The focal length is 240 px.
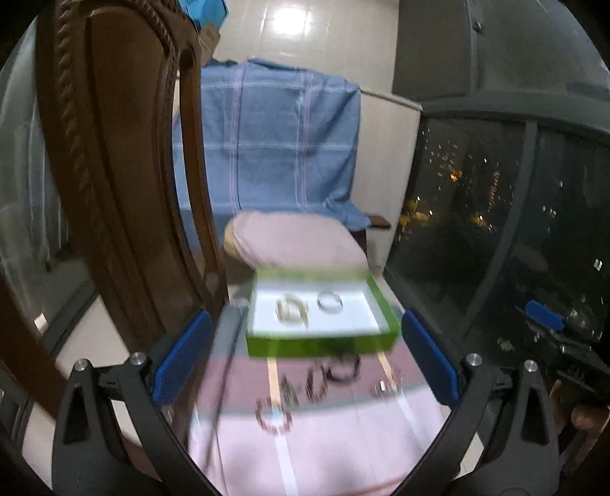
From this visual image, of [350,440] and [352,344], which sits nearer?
[350,440]

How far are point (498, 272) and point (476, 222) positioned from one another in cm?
23.9

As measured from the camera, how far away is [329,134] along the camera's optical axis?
107.0cm

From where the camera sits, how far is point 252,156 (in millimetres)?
1069

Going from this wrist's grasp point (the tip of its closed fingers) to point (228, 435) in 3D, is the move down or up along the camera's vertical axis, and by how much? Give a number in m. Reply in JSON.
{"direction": "down", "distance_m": 0.239}

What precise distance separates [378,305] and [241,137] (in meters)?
0.971

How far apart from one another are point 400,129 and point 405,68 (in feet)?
1.891

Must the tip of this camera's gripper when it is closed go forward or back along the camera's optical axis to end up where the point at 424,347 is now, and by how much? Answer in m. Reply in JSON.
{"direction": "back", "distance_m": 0.050}

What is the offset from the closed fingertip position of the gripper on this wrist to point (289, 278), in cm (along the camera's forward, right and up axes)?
(42.7, -3.6, -5.1)

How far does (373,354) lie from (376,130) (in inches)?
42.78

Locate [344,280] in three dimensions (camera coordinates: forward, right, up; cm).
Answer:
(57.1, 9.8, -9.3)

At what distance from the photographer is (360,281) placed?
1.887ft

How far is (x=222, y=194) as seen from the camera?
108.8 cm

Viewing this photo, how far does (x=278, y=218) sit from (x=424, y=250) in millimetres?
811

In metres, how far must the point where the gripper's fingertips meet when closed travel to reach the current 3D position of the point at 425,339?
0.070

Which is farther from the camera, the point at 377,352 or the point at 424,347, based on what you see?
the point at 377,352

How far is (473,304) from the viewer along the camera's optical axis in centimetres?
75.9

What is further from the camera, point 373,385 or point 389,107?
point 389,107

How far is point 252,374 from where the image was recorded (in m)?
0.346

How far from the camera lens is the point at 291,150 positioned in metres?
1.074

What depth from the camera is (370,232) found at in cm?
133.1

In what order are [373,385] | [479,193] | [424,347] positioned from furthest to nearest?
[479,193] > [373,385] > [424,347]

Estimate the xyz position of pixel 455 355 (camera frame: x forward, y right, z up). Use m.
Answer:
(0.066, 0.056, -0.041)

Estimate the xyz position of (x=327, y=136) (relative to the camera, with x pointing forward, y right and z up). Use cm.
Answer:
(107.4, 11.1, 52.4)

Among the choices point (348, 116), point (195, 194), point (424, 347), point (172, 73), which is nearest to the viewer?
point (424, 347)

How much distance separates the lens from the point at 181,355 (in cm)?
7.4

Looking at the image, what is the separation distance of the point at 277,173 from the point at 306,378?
0.951m
